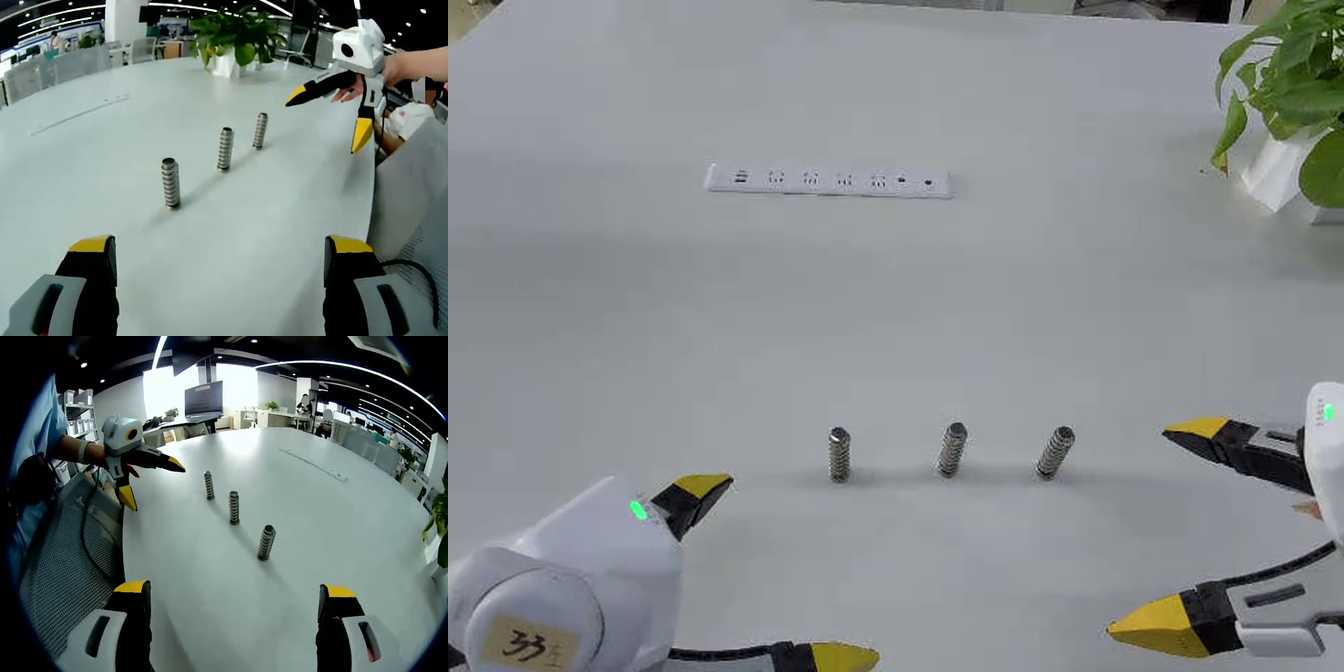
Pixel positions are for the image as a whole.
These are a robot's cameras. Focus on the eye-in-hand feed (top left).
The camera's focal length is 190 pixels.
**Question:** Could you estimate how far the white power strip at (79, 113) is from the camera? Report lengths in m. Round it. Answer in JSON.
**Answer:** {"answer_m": 0.36}

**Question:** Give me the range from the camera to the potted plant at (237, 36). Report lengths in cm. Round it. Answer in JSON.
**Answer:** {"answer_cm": 54}

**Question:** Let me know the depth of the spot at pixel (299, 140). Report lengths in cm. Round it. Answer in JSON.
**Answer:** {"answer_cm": 33}

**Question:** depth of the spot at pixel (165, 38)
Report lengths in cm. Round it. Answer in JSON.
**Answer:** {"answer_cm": 441}

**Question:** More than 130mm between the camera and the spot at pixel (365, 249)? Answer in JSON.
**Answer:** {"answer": false}

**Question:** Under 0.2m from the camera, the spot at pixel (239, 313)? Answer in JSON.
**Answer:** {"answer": true}

